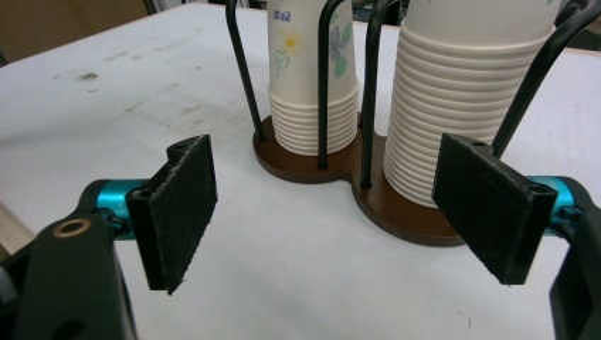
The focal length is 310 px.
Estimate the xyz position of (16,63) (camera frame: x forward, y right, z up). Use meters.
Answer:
(0.499, -0.461, 0.173)

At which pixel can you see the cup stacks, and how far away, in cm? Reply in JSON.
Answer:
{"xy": [454, 106], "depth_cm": 15.6}

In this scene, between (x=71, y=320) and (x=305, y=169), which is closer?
(x=71, y=320)

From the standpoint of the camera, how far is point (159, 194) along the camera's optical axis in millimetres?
71

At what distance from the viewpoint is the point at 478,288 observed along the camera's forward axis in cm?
17.1

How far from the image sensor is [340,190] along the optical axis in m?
0.234

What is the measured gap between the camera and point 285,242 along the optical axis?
20.3 centimetres

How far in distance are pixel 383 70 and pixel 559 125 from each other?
7.38 inches

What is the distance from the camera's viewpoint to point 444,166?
105mm

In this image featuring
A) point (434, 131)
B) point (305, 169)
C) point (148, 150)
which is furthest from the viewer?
point (148, 150)

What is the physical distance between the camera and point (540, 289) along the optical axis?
0.553ft

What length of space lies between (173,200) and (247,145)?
8.28 inches

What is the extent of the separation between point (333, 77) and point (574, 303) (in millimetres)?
178

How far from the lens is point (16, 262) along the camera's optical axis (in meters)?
0.063

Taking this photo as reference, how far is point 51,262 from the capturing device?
56mm

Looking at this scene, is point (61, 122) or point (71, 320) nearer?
point (71, 320)

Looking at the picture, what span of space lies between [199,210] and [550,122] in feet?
1.067

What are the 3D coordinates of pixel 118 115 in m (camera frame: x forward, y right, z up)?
(0.346, -0.205, 0.061)
